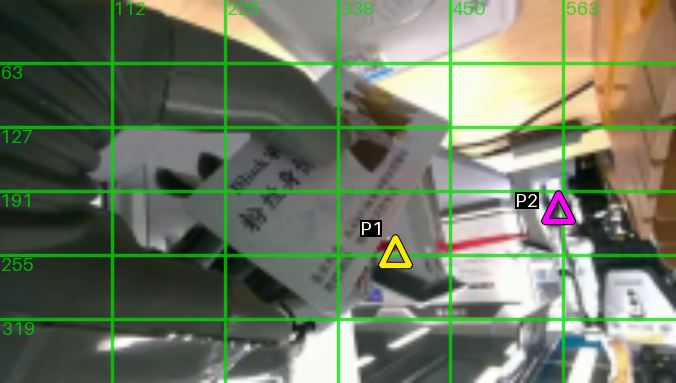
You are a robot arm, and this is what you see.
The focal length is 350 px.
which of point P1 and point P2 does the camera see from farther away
Point P2.
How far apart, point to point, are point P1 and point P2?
1.20 metres.
